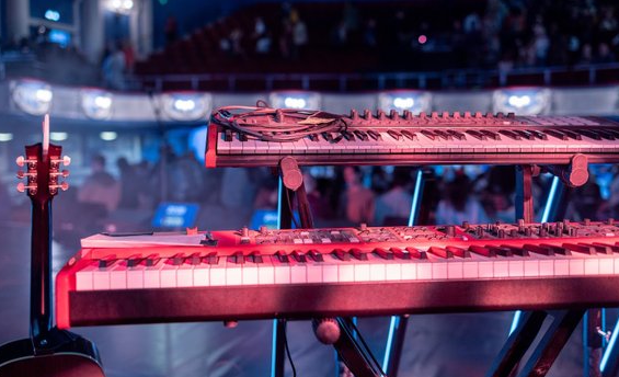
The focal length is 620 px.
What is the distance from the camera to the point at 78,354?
79.4 inches

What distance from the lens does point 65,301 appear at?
1.54 meters

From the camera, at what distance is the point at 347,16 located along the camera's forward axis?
1636 centimetres

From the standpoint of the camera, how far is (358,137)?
206cm

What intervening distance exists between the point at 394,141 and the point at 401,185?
4.35 meters

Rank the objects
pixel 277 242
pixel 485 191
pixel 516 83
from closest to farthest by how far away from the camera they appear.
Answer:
pixel 277 242
pixel 485 191
pixel 516 83

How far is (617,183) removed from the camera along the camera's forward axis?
6839 millimetres

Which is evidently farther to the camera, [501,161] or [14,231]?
[14,231]

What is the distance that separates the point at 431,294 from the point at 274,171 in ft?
2.34

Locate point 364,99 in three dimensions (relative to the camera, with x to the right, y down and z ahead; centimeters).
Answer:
(116, -189, 1310)

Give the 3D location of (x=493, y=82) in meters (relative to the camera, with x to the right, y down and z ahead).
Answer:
(3.68, -2.11, 12.40)

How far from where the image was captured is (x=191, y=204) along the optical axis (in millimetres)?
7232

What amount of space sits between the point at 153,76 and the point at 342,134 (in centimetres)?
1340

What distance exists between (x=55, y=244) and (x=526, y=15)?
1087 cm

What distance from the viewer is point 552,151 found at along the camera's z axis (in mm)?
2059

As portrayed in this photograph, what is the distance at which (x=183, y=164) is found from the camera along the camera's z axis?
8345 mm

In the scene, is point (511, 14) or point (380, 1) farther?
point (380, 1)

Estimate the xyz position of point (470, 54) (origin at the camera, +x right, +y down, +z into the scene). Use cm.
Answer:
(339, -282, 1304)

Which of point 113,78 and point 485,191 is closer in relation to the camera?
point 485,191

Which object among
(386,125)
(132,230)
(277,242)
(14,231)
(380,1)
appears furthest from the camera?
(380,1)

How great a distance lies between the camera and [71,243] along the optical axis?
720 centimetres

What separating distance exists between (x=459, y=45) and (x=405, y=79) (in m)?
1.34

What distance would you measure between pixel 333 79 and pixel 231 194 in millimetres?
7409
